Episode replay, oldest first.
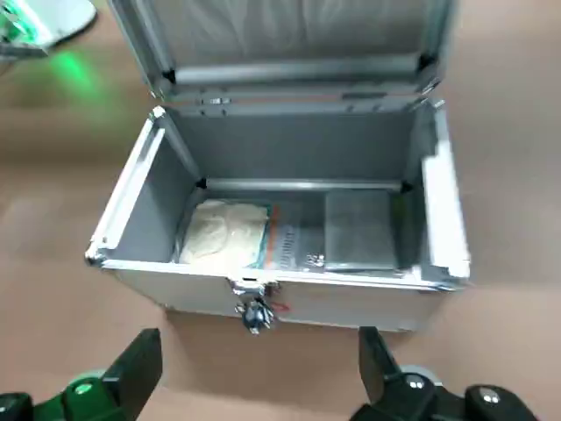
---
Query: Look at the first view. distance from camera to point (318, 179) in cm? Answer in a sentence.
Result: Relative to the camera, point (318, 179) sits at a depth of 37.3cm.
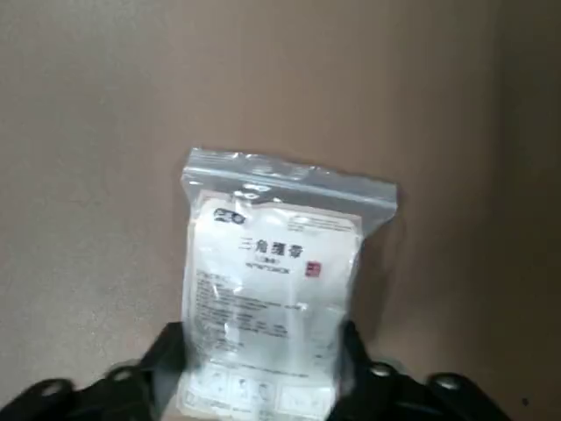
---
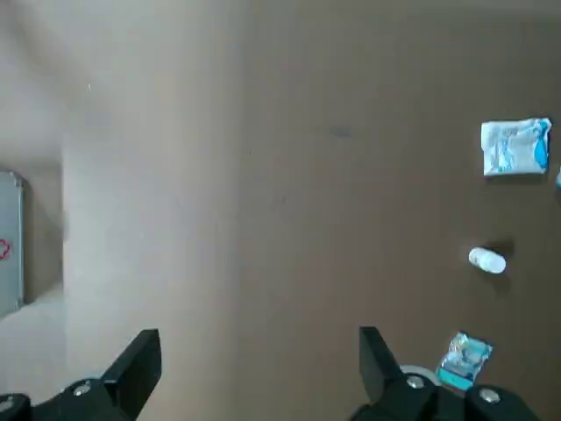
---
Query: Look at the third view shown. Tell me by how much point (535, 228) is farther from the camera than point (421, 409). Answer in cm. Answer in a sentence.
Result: Along the optical axis, point (535, 228) is offset behind point (421, 409) by 52.0cm.
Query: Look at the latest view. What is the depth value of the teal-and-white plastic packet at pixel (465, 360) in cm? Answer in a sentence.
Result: The teal-and-white plastic packet at pixel (465, 360) appears at a camera distance of 62.8cm.
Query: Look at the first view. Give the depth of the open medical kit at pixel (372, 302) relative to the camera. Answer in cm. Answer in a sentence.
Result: The scene depth at the open medical kit at pixel (372, 302) is 22.5cm.
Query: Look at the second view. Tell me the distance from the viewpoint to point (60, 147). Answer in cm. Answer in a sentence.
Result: In camera coordinates, point (60, 147) has a depth of 16.2cm.
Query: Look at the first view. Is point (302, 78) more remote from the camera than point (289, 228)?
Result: No.
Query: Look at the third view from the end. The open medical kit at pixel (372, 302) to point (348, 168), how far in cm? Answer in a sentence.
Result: The direct distance between the open medical kit at pixel (372, 302) and point (348, 168) works out to 16.5cm.
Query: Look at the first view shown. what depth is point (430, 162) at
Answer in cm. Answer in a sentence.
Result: The depth of point (430, 162) is 24.6cm.
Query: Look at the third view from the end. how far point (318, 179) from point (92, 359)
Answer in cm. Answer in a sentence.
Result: The Euclidean distance from point (318, 179) to point (92, 359) measures 28.9cm.
